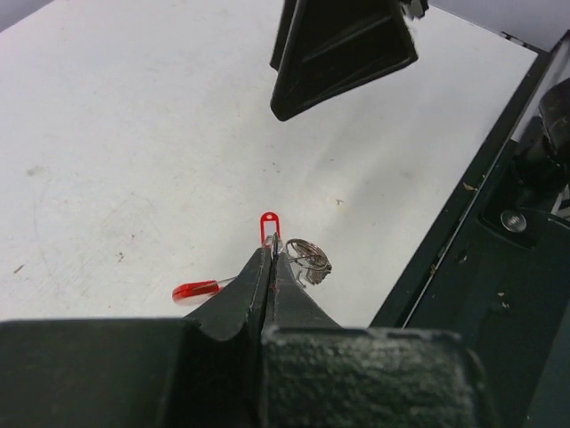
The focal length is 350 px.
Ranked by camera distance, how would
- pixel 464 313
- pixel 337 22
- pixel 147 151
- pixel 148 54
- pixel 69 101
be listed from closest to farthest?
pixel 337 22 < pixel 464 313 < pixel 147 151 < pixel 69 101 < pixel 148 54

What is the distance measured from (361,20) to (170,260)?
31.0 centimetres

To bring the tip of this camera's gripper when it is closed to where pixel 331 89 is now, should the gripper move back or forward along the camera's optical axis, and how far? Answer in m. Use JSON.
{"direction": "forward", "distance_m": 0.061}

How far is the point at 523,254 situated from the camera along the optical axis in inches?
16.06

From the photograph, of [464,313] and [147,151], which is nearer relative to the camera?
[464,313]

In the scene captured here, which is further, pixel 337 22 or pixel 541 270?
pixel 541 270

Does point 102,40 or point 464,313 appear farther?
point 102,40

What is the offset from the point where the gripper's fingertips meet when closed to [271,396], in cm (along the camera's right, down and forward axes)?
(0.4, -0.2, -11.9)

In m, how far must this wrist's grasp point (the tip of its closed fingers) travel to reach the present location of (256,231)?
0.266

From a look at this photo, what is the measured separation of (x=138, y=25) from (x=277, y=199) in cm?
39.1

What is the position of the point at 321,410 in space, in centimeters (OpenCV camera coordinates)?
(0.3, 1.6, 2.9)

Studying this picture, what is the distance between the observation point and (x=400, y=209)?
0.432 meters

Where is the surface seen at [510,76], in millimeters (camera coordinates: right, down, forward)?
(351, -218, 534)

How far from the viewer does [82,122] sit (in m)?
0.477

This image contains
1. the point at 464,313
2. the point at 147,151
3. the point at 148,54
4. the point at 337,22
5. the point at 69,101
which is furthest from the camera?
the point at 148,54

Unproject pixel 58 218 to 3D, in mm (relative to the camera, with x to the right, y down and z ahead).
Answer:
(-270, 1, 416)

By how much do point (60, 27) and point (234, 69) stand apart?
11.81 inches

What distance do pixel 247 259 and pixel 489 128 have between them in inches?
15.11

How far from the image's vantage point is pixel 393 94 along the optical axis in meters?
0.510

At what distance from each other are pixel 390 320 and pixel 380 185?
0.544 feet

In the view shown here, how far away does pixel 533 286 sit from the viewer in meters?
0.392

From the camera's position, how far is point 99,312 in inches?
14.61

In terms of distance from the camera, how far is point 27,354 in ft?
0.104

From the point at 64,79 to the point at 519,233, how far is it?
0.651m

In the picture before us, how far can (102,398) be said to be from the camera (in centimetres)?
3.0

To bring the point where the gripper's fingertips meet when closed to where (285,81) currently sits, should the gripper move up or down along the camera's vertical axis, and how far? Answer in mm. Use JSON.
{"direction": "up", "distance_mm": 101}

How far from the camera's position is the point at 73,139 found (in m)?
0.465
